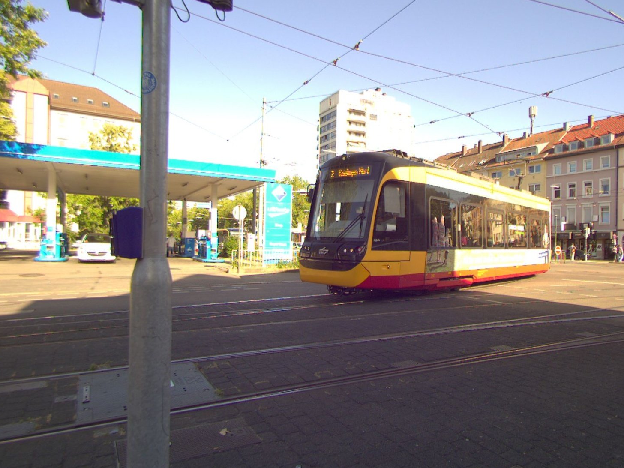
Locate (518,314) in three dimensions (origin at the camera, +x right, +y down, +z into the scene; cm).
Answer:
(390, 147, 775)

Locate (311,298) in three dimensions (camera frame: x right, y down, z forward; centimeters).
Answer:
(-1, 141, 957)

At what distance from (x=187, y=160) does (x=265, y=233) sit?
6106mm

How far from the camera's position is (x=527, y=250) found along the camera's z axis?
15980mm

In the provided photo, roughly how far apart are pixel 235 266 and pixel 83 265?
6355 millimetres

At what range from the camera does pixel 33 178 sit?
2740cm

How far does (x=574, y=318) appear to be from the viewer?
7339mm

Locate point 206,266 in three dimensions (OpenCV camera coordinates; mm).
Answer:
(-4736, 1426, 19378)

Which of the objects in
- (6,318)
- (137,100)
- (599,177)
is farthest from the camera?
(599,177)

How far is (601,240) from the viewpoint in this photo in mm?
54718

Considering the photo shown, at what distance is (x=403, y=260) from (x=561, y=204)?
198 ft

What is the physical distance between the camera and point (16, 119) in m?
49.8

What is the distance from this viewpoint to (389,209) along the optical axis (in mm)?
10736

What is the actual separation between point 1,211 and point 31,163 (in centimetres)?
3114

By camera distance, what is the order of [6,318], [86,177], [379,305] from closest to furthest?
[6,318], [379,305], [86,177]

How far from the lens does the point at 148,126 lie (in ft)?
5.49

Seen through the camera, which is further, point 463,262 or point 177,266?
point 177,266

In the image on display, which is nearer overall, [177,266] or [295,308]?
[295,308]

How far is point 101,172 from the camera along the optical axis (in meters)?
24.0

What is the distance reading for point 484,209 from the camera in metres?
12.9

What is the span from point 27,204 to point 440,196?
44.7 meters

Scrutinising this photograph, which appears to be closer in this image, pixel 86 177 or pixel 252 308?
pixel 252 308

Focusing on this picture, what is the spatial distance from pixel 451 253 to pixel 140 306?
25.0 ft
